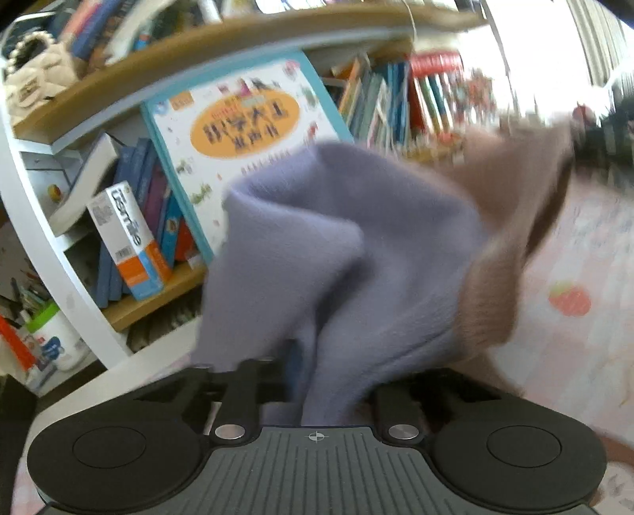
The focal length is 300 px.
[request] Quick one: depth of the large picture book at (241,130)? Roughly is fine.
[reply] 330 mm
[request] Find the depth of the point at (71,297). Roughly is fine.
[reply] 257 mm
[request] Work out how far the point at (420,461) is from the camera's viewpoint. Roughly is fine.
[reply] 48 mm
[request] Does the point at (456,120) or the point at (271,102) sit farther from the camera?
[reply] The point at (456,120)
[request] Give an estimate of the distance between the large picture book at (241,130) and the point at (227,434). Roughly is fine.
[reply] 354 mm
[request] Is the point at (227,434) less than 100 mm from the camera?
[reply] Yes
